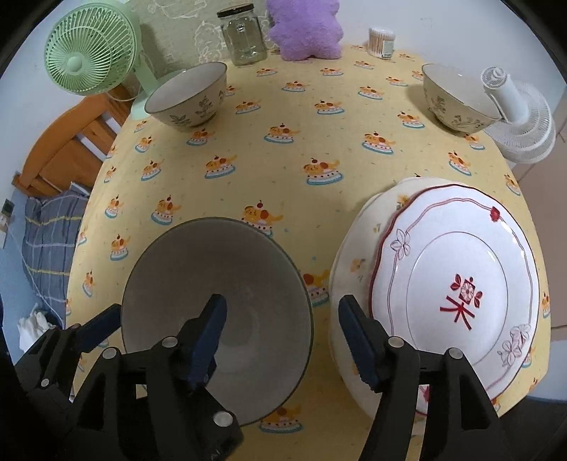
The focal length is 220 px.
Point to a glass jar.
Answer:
(245, 35)

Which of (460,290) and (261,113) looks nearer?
(460,290)

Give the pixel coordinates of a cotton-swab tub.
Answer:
[381,42]

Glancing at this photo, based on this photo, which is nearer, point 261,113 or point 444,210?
point 444,210

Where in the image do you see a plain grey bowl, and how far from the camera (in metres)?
(212,277), 0.139 metres

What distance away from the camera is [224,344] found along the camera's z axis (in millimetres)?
139

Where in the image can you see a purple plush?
[304, 32]

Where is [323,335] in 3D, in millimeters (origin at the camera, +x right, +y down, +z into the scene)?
(33, 74, 162)

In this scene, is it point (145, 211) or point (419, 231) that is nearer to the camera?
point (419, 231)

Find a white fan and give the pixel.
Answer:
(517,117)

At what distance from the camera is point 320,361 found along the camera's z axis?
0.154m

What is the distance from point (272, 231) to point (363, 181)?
0.344ft

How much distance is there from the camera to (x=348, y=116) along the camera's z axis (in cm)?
24.0

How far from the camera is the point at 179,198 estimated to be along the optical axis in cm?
23.0

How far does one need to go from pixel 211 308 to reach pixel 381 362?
0.080 meters

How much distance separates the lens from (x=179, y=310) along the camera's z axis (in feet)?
0.449

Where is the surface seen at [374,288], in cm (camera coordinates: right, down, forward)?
(5.6, 2.8, 12.4)

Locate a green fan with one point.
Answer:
(88,53)

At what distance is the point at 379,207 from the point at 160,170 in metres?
0.272

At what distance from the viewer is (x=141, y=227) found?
0.227m

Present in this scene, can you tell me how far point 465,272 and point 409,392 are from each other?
145 mm

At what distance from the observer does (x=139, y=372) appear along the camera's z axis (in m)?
0.060

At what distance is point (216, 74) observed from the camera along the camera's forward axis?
23.7 cm
